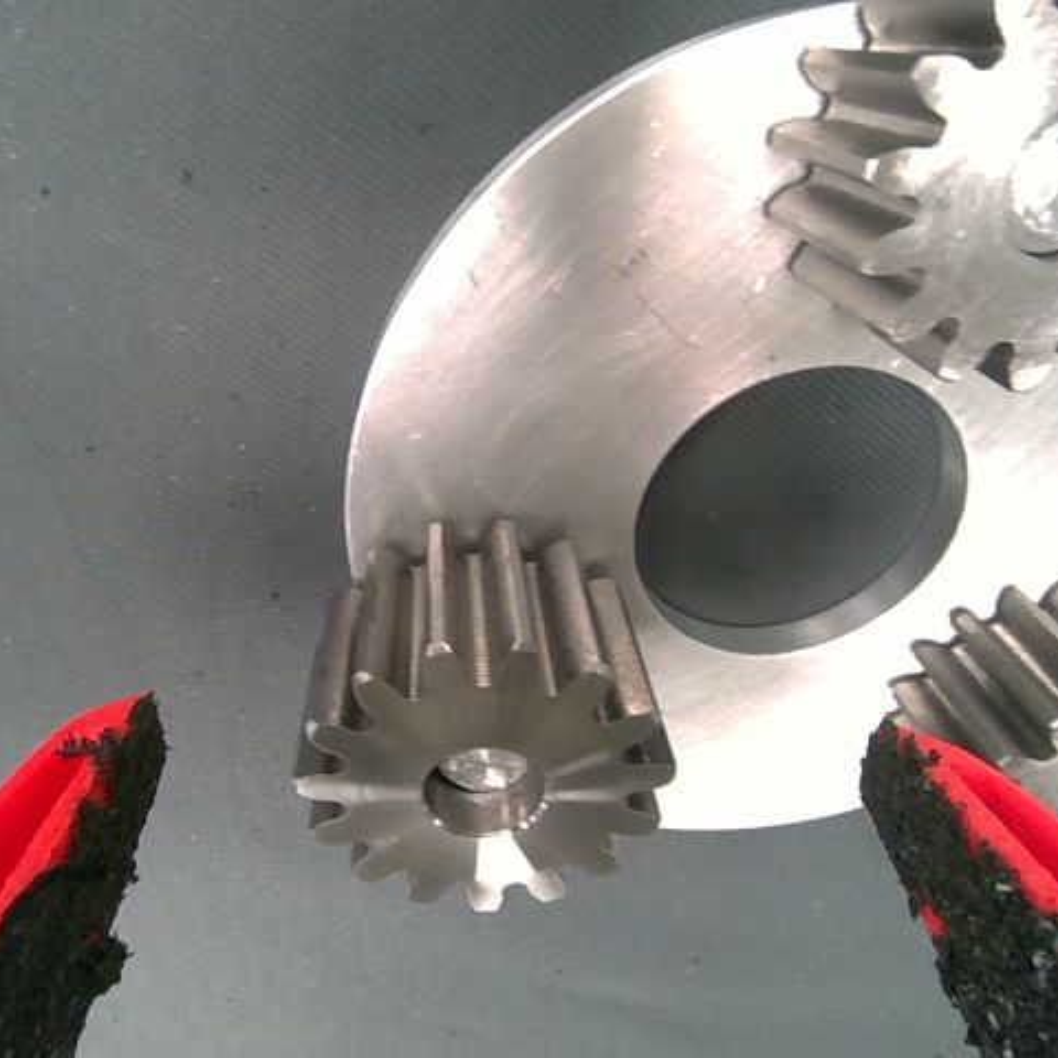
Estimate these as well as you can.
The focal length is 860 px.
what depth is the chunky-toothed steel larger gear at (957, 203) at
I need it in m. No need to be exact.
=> 0.08
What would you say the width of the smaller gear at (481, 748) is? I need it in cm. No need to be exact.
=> 5
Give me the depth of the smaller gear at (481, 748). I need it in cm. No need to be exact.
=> 10
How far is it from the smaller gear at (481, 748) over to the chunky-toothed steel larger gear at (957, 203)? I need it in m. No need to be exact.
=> 0.08
